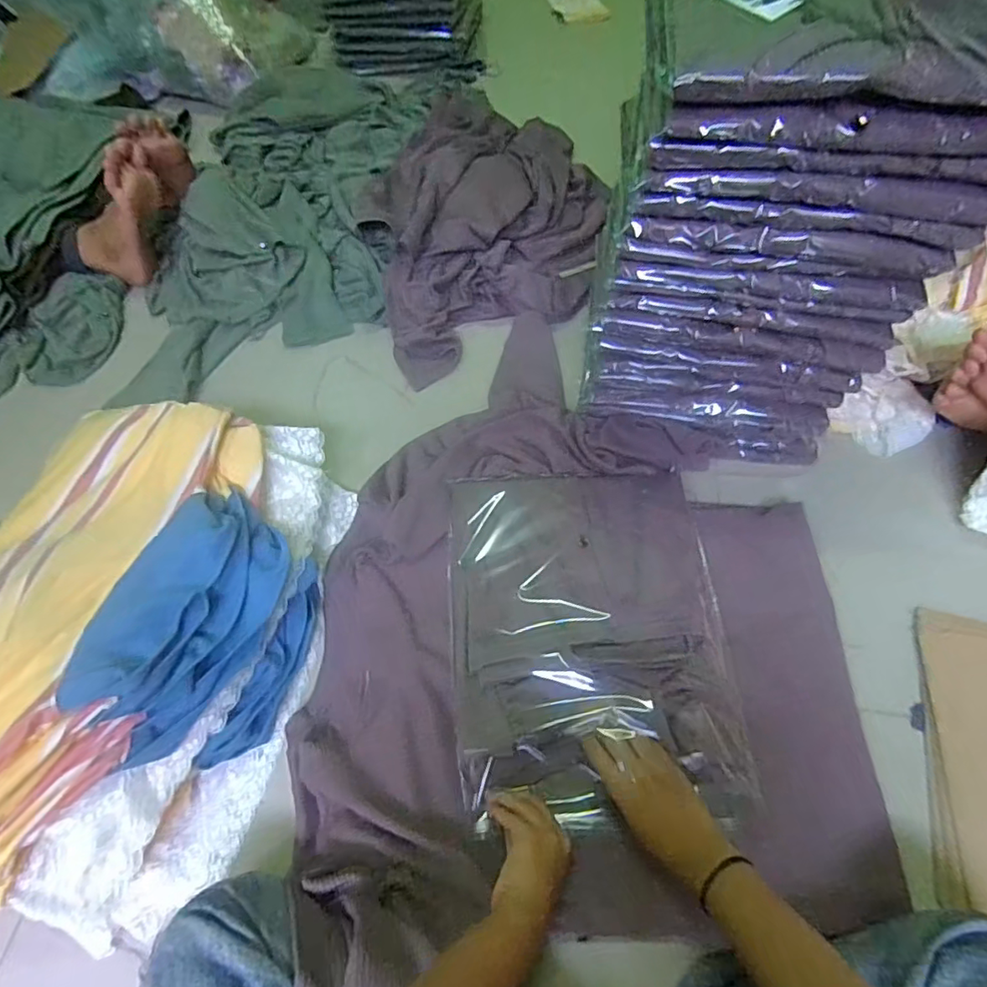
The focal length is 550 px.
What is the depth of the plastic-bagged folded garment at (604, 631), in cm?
54.9
